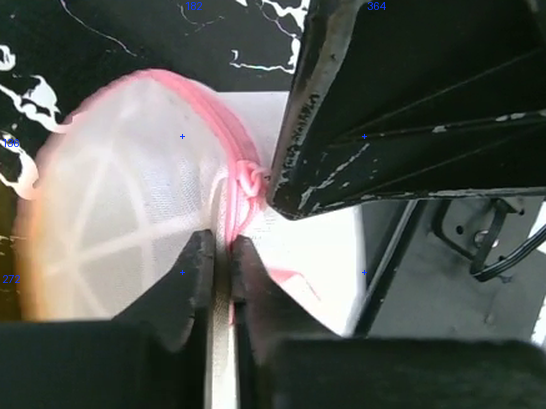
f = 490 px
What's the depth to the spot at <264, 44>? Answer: 12.3 inches
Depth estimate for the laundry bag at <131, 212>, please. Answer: 6.4 inches
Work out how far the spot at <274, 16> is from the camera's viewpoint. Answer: 12.5 inches
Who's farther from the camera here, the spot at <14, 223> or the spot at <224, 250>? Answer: the spot at <14, 223>
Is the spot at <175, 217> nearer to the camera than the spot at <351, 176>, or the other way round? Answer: the spot at <351, 176>
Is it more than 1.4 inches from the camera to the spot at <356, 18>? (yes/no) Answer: yes
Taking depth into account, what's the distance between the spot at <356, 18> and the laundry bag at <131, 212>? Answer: 4.4 inches
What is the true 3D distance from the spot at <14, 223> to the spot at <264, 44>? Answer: 7.3 inches
